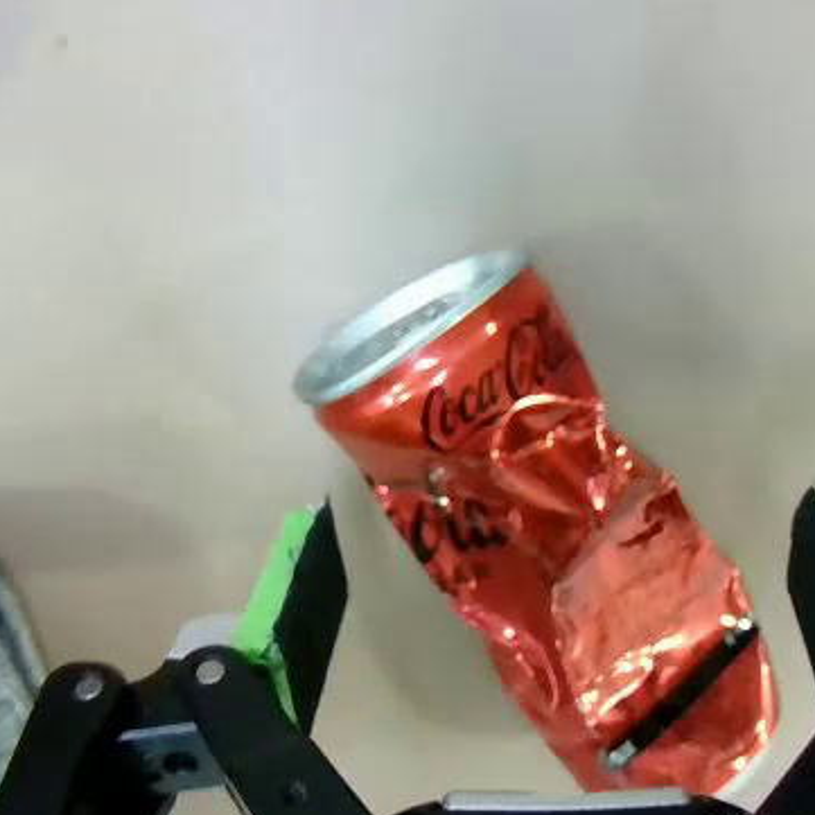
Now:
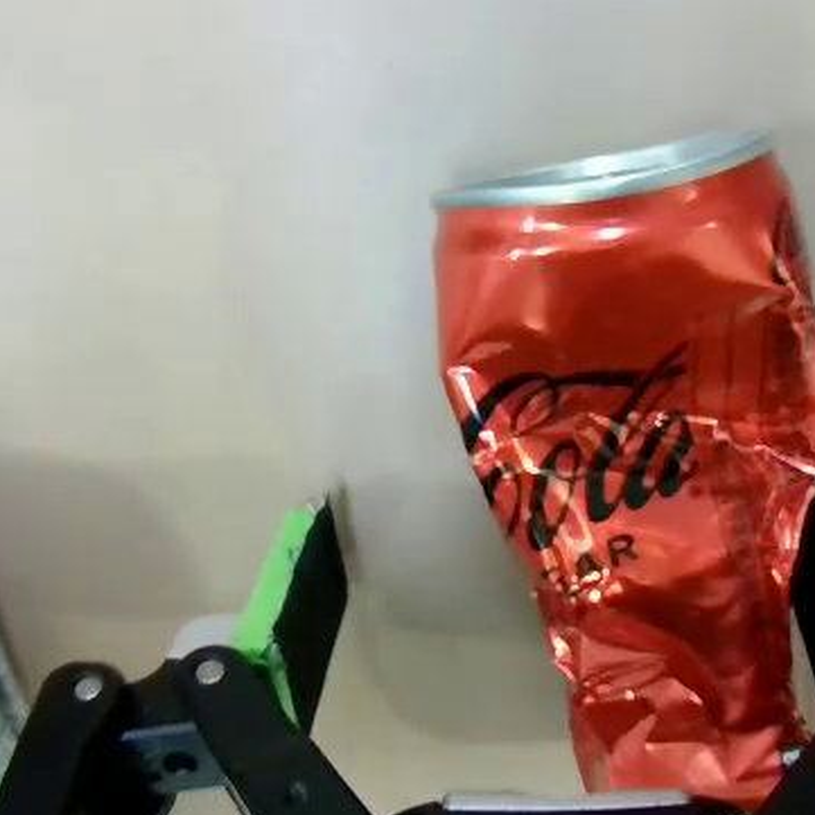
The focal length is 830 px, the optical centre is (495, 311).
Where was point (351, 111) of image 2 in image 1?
[330, 200]
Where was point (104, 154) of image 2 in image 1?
[126, 238]
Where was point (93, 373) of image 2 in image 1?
[121, 420]
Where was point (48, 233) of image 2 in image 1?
[79, 304]
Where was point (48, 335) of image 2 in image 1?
[81, 389]
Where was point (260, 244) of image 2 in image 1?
[260, 310]
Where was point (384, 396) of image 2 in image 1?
hidden
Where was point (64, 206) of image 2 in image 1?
[92, 281]
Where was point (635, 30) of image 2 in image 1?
[558, 125]
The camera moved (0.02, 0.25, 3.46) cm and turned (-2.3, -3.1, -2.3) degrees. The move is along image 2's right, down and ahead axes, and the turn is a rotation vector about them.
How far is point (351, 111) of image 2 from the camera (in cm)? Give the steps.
Same point in image 1: (330, 200)
Lens distortion: small
Without the rotation = (330, 200) rotated by (2.3, 3.1, 2.3) degrees = (381, 161)
Parallax in y = 161 - 111 = 50 px
Pixels from centre = 161 - 311 = -150 px
Depth = (focal length × move down - pixels from centre × move ahead) / parallax = (830 × 0.25 - (-150) × 3.46) / 50 = (207.5 - (-519)) / 50 = 726.5 / 50 = 14.5 cm
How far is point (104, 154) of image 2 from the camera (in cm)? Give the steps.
Same point in image 1: (126, 238)
Lens distortion: too large to triangulate
Depth ≈ 13.7 cm
